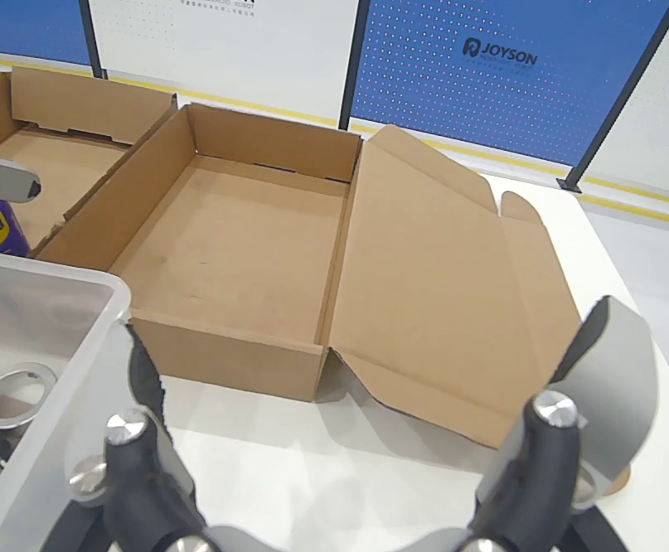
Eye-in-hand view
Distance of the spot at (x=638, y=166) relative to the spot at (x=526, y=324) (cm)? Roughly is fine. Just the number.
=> 261
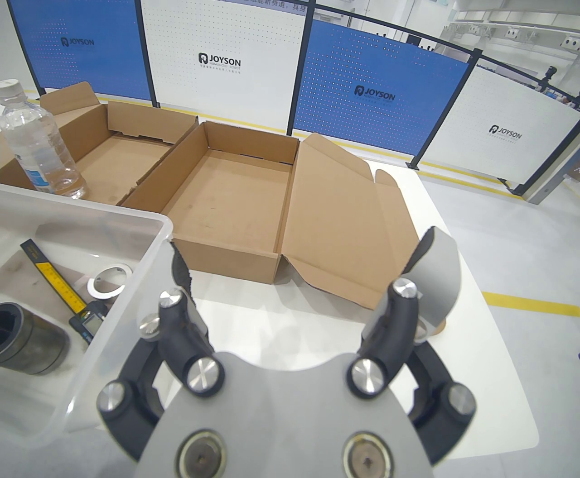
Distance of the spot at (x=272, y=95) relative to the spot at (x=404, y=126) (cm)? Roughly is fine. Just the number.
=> 137
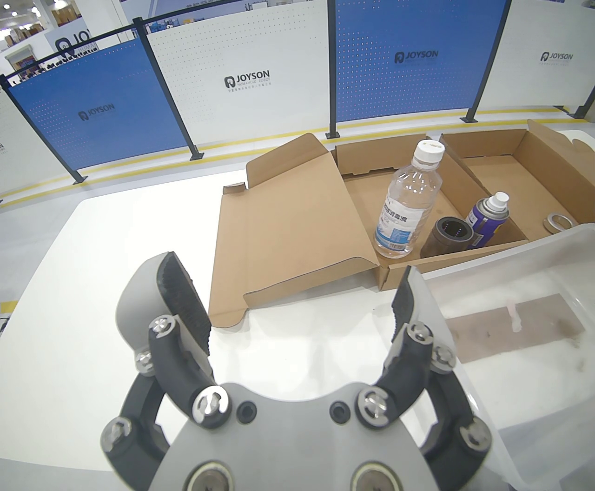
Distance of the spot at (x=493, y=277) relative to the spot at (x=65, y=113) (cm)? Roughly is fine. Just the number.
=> 327
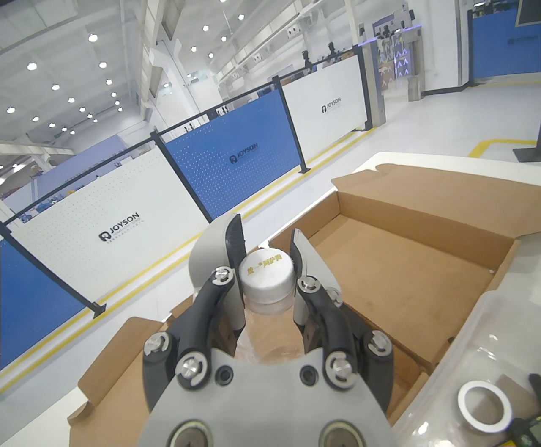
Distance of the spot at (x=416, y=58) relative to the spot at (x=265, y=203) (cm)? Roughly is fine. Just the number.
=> 367
